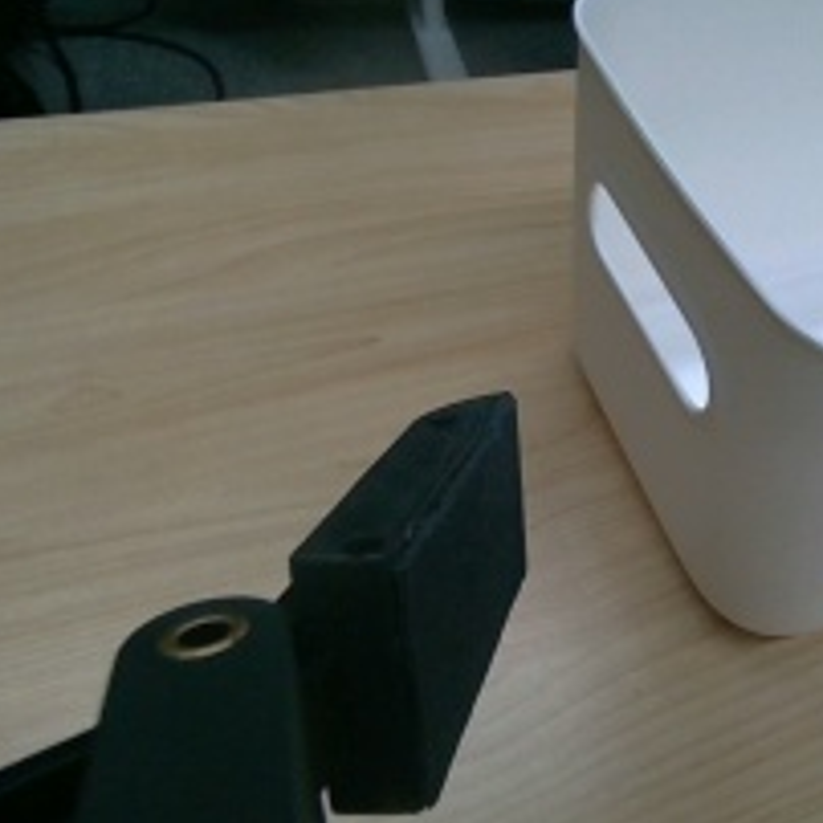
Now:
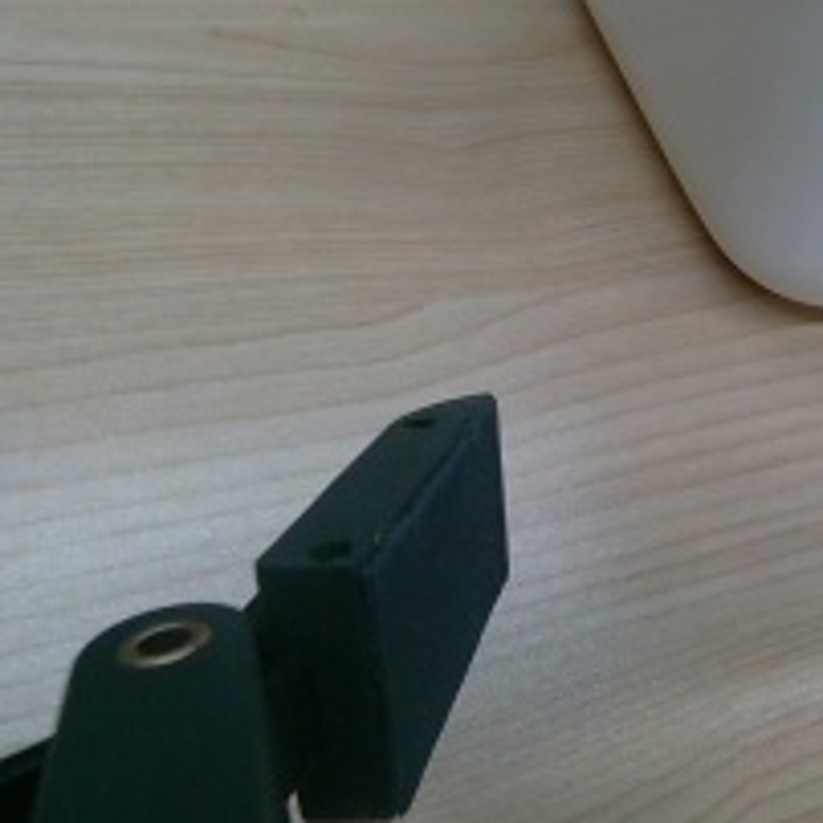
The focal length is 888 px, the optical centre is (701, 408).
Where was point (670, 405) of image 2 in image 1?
[679, 727]
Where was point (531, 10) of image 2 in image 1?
[555, 393]
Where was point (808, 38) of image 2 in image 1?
[743, 518]
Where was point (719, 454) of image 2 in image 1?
[715, 761]
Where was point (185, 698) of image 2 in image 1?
on the gripper
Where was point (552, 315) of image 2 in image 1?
[593, 666]
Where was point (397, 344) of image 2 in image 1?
[492, 708]
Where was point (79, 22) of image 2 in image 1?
[252, 475]
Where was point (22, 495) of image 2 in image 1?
out of view
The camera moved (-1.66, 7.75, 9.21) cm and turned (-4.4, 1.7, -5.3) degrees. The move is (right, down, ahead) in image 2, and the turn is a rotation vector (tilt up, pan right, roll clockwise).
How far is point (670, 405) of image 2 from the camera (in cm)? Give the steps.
Same point in image 1: (679, 727)
Lens distortion: small
With the camera's turn undone = (679, 727) rotated by (4.4, -1.7, 5.3) degrees = (628, 648)
Disparity in y = 648 - 405 = 243 px
Pixels from centre = 648 - 408 = 240 px
Depth = (focal length * move down - pixels from centre * move ahead) / disparity = (888 * 7.75 - 240 * 9.21) / 243 = (6882 - 2210.4) / 243 = 4671.6 / 243 = 19.2 cm
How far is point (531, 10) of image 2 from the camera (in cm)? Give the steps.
Same point in image 1: (555, 393)
Lens distortion: small
With the camera's turn undone = (555, 393) rotated by (4.4, -1.7, 5.3) degrees = (532, 310)
Disparity in y = 310 - 10 = 300 px
Pixels from centre = 310 - 408 = -98 px
Depth = (focal length * move down - pixels from centre * move ahead) / disparity = (888 * 7.75 - (-98) * 9.21) / 300 = (6882 - (-902.58)) / 300 = 7784.58 / 300 = 25.9 cm
